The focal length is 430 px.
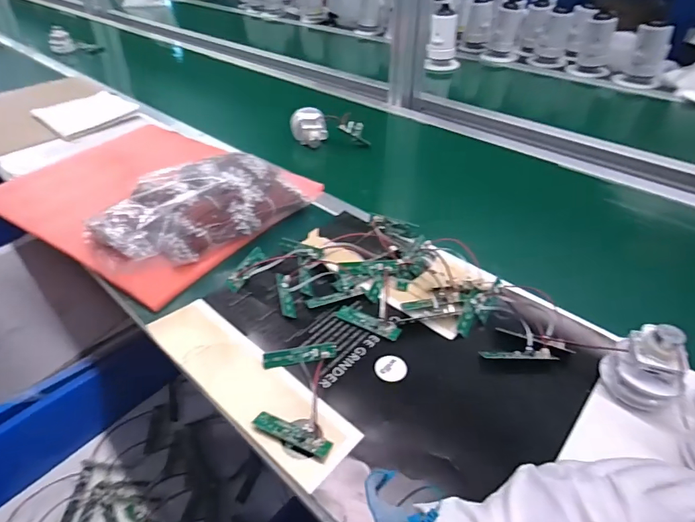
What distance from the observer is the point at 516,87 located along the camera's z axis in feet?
5.105

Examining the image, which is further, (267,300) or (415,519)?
(267,300)

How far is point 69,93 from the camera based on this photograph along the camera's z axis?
4.736ft

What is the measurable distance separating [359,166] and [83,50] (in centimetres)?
137.3

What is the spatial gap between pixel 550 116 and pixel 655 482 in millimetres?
1510

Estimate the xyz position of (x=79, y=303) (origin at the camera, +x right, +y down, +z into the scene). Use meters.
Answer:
(-0.502, 0.080, 0.808)

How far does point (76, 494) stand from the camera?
70.9 centimetres

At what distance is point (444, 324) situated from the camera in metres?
0.540

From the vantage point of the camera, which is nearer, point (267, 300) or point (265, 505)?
point (267, 300)

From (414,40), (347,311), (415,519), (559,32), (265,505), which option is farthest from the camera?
(559,32)

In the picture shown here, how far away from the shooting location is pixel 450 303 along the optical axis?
0.552 meters

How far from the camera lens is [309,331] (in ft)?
1.772

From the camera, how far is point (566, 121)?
147.0cm

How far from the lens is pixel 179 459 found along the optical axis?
746mm

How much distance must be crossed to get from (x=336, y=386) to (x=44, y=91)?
1526 millimetres

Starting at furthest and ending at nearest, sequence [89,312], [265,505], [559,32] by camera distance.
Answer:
1. [559,32]
2. [89,312]
3. [265,505]

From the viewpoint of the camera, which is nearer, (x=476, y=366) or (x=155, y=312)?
(x=476, y=366)

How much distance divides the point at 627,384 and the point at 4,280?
1092 millimetres

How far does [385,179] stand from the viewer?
1.305 m

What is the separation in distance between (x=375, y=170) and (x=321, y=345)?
34.28 inches

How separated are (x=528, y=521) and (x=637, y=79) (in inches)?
55.68

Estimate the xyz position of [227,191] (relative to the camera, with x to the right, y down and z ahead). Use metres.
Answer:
(-0.178, -0.103, 0.641)

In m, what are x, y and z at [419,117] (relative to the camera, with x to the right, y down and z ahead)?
(0.182, -0.364, 1.106)
